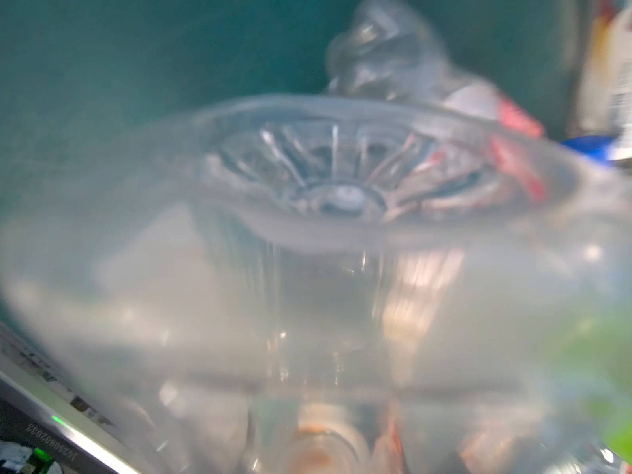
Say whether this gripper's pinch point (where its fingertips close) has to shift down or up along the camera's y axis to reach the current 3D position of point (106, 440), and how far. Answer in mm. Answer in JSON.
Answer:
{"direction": "down", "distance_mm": 67}

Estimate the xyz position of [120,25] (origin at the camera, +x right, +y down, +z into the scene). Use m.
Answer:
(-0.079, -0.080, 0.117)

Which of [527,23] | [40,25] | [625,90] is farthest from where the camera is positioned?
[527,23]

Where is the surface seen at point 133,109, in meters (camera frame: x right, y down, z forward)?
(-0.081, -0.053, 0.125)

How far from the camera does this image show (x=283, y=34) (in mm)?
134

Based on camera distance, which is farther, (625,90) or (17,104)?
(625,90)

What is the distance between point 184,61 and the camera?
4.95 inches

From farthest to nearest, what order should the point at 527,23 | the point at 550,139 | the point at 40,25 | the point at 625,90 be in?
the point at 550,139
the point at 527,23
the point at 625,90
the point at 40,25

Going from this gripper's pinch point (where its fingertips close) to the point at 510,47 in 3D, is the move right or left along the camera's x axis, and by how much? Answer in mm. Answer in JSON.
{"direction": "right", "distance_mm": 116}

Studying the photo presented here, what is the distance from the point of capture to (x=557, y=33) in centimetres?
17.2

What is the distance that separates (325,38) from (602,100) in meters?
0.163

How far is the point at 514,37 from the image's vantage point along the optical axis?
16.5cm

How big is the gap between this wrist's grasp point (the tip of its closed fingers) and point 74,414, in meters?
0.171

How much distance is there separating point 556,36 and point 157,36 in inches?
8.90

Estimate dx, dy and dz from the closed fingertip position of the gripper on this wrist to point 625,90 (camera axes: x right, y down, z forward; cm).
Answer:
(16.3, -13.1, 5.4)

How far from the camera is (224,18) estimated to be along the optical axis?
126 mm

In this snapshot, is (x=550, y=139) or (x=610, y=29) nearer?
(x=610, y=29)

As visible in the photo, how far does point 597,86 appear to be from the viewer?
160 mm

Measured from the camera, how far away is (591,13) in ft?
0.571

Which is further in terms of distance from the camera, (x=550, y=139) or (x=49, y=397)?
(x=550, y=139)

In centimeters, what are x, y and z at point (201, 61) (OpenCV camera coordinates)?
(-5.2, -7.3, 12.8)

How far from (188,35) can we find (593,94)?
0.229 meters

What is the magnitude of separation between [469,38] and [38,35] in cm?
20.3

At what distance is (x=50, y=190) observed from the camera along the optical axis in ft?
0.405

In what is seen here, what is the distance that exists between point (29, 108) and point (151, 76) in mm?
49

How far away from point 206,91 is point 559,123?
0.234m

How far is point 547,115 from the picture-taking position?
187mm
